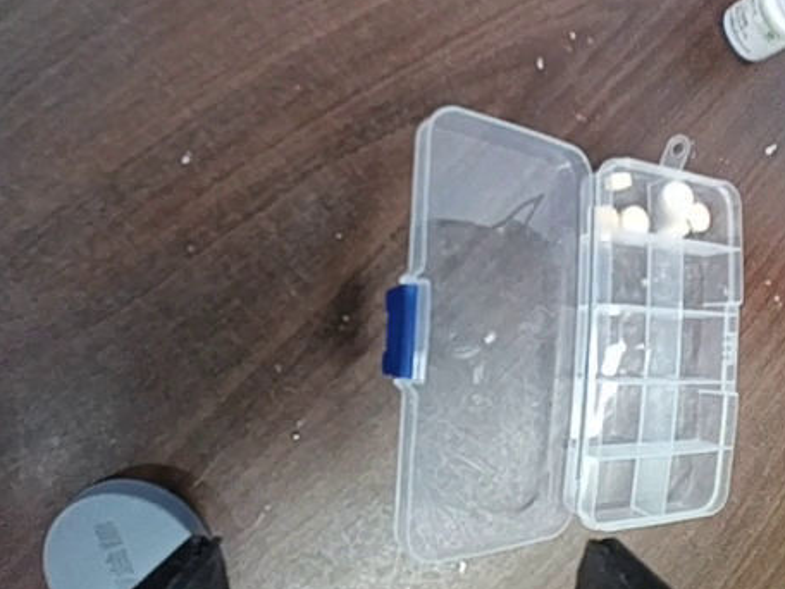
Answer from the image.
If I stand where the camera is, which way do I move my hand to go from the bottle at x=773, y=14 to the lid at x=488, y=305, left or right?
Left.

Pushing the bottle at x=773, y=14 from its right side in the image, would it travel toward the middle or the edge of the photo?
The middle.

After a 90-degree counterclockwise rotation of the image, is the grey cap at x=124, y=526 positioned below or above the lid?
Below.

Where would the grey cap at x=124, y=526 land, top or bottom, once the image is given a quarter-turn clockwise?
Top.

